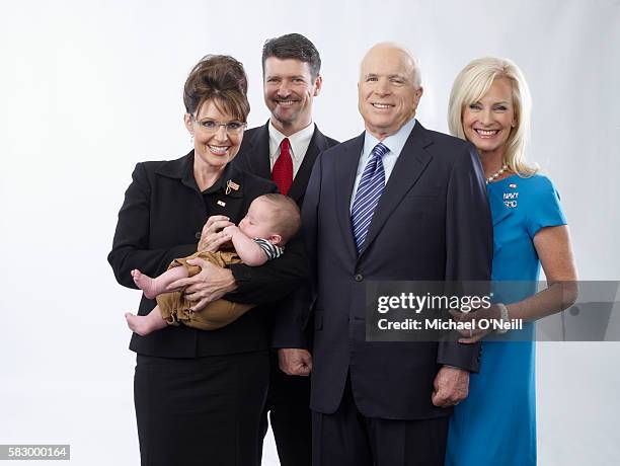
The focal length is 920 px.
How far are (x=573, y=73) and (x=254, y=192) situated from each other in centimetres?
320

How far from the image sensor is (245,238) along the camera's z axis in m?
2.94

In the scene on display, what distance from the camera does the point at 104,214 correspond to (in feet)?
20.6

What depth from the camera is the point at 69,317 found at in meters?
6.33

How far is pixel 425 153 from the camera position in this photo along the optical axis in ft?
9.86

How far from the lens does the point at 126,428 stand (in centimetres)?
592

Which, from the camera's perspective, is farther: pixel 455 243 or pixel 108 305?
pixel 108 305

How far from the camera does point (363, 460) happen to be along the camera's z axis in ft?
9.96

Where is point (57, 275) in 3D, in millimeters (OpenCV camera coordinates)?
(-1733, 288, 6309)

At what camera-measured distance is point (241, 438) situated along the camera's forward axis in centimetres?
306

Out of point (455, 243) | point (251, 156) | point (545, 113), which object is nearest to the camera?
point (455, 243)

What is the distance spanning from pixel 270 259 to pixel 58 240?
12.1 feet

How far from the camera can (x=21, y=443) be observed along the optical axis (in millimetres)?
5535

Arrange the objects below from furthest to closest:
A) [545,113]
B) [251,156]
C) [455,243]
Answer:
[545,113]
[251,156]
[455,243]

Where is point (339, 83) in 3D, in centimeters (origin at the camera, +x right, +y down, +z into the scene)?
(19, -94, 582)

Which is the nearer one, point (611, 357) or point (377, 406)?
point (377, 406)

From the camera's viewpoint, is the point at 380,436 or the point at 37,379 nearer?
the point at 380,436

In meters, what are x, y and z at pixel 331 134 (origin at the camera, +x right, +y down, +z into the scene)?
(0.14, -0.63, 5.89)

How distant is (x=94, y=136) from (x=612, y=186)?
3370 millimetres

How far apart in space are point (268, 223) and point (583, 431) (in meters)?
3.30

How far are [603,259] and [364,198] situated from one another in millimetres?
3146

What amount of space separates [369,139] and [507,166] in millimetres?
495

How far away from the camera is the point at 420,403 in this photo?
293cm
